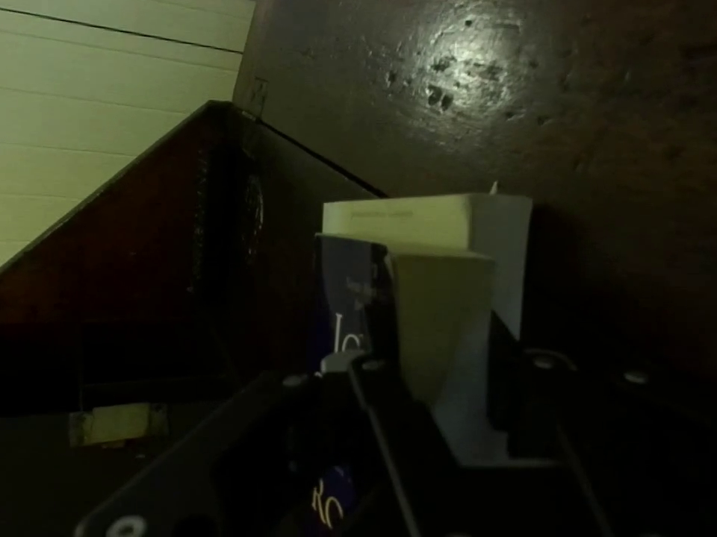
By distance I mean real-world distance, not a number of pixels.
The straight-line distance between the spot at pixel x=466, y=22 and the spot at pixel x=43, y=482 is 29.0 cm.
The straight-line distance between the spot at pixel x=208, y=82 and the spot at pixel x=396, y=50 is 81.3 cm.
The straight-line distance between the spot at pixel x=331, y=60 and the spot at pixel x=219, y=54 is 73.2 cm.
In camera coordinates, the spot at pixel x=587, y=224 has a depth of 17.5 cm.
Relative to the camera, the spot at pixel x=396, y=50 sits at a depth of 28.3 cm.
